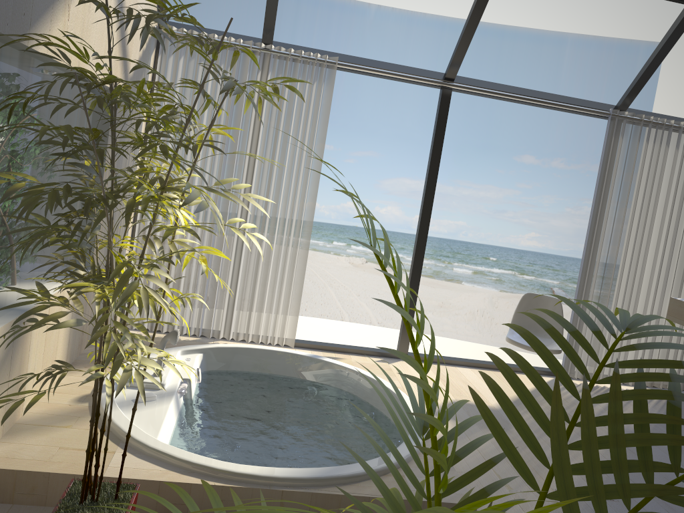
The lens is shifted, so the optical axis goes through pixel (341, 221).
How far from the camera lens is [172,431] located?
8.87 feet

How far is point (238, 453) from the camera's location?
8.57 feet

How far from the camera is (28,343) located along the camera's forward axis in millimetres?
2373

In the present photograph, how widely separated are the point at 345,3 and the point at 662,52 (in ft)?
36.5

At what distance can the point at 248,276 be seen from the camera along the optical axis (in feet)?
13.7

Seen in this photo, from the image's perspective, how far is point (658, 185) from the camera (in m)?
4.51

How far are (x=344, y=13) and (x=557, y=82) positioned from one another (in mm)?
5411

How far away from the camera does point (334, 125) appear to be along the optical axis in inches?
571

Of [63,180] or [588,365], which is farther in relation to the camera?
[588,365]

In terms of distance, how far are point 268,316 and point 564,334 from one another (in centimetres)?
1212

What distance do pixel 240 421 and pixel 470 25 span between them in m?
2.89

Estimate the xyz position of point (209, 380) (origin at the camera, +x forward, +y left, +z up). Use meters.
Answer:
(3.40, 0.76, -0.92)

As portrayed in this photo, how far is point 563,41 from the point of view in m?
14.2

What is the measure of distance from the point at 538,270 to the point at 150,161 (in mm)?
13953

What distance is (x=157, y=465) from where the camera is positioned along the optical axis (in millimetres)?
2204

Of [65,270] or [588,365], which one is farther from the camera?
[588,365]

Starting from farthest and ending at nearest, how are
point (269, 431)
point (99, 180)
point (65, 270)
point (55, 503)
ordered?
point (99, 180)
point (269, 431)
point (55, 503)
point (65, 270)

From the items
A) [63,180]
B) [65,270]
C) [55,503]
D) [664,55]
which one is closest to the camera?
[65,270]

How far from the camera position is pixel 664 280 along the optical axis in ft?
15.1

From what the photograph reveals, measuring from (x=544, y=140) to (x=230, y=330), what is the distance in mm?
12027

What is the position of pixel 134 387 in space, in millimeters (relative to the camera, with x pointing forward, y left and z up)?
(2874, 1008, -810)

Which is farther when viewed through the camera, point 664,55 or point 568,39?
point 568,39

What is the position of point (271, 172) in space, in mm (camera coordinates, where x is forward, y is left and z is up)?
(4105, 489, 340)
